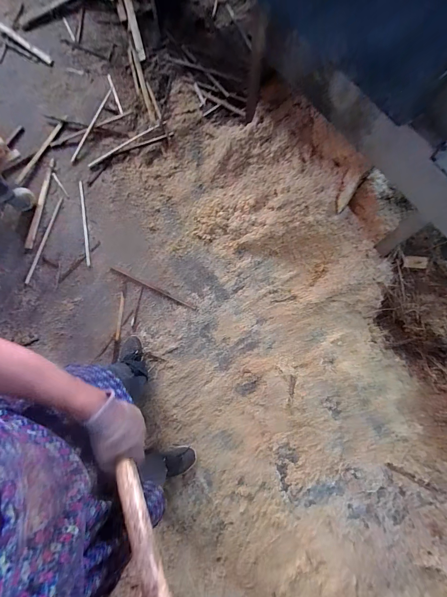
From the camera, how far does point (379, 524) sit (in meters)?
1.167

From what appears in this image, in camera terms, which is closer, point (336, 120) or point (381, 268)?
point (336, 120)

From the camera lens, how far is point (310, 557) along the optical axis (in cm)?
113.1

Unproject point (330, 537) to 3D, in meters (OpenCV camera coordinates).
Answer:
(0.436, 0.972, 1.158)

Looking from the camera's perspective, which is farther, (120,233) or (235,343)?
(120,233)

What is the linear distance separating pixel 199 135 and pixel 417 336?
4.754 feet

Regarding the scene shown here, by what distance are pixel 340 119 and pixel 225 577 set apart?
177.9 cm

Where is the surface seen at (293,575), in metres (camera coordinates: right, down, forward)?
(0.275, 1.089, 1.120)

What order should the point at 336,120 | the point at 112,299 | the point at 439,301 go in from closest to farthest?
the point at 336,120 → the point at 439,301 → the point at 112,299

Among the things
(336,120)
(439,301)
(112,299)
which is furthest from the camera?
(112,299)

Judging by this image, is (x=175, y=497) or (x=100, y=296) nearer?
(x=175, y=497)

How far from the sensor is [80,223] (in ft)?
4.822

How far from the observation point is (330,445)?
121.4 cm

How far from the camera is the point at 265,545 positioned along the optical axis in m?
1.133

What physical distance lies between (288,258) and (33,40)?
2.085 meters

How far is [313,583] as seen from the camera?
1113 mm

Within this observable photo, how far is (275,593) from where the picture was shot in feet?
3.634

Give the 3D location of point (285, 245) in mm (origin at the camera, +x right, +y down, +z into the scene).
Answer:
(299, -254, 1364)

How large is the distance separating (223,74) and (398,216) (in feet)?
4.162

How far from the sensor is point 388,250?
1.169m

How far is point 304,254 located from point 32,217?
4.625 ft

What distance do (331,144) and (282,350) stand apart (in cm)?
90.9

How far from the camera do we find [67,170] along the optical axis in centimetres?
159.3
